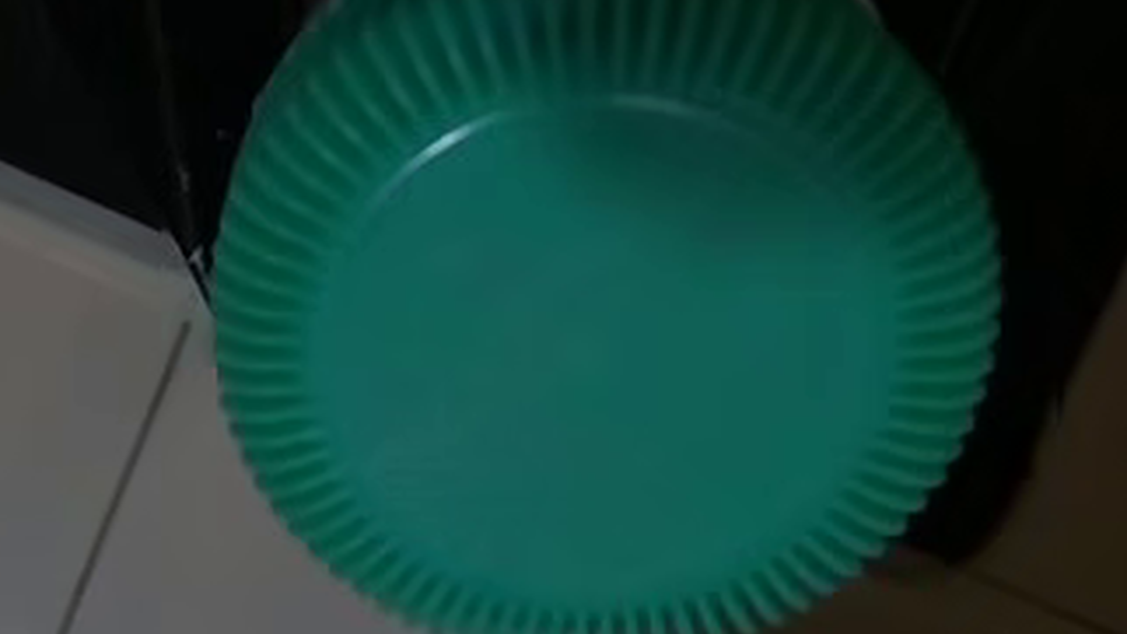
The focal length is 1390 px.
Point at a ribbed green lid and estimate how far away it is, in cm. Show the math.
Location: (607, 271)
Edges: (322, 13), (867, 558)
Size in pixels = √((867 − 322)² + (558 − 13)²) = 771 px
True size ≈ 3.8 cm
Distance = focal length × true size / size in pixels = 1390 × 3.8 / 771 = 6.9 cm
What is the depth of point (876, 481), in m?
0.068
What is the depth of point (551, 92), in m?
0.060
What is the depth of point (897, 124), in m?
0.061
